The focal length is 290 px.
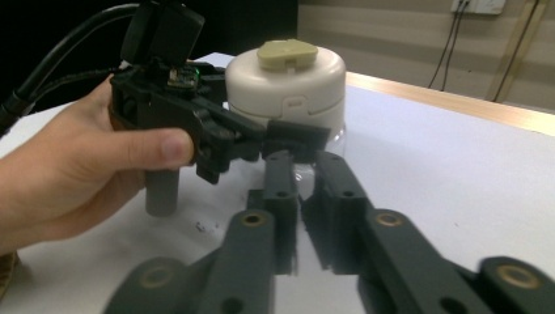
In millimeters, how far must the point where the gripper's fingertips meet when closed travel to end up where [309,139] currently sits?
52

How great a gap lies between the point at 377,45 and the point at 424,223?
4.663ft

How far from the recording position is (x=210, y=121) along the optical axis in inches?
5.51

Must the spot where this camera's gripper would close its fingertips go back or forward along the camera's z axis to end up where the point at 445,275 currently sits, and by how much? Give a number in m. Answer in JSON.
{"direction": "back", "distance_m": 0.062}

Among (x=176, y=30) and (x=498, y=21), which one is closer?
(x=176, y=30)

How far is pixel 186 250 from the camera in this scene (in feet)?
0.678

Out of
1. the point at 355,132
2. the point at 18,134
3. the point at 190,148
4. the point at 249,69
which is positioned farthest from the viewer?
the point at 18,134

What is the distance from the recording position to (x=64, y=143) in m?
0.144

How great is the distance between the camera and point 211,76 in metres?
0.215

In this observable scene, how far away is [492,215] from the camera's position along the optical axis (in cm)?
21.3

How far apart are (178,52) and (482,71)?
4.806 feet

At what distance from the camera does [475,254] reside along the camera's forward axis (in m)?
0.188

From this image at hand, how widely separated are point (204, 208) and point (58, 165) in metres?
0.116

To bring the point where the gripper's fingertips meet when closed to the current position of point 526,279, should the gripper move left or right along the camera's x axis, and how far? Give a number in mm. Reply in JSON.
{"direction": "right", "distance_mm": 36}

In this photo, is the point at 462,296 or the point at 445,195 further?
the point at 445,195

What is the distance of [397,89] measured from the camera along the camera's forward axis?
17.80 inches

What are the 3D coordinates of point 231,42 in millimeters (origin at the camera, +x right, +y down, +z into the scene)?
(-167, -417, 1035)

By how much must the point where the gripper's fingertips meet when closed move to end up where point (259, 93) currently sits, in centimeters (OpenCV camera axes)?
(-1.8, -4.1, 4.4)

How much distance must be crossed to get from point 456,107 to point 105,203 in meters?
0.428

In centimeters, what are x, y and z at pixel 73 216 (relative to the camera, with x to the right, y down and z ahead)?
(-11.9, 3.5, 16.6)

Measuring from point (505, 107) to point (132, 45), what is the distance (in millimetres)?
451

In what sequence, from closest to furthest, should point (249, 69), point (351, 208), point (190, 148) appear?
point (351, 208)
point (190, 148)
point (249, 69)

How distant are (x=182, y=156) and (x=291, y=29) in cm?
132.0

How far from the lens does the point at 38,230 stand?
16.2 cm

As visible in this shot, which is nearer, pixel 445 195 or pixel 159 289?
pixel 159 289

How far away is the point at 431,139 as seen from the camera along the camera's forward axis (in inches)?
11.69

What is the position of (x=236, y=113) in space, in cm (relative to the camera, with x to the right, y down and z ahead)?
(-2.5, -2.6, 17.2)
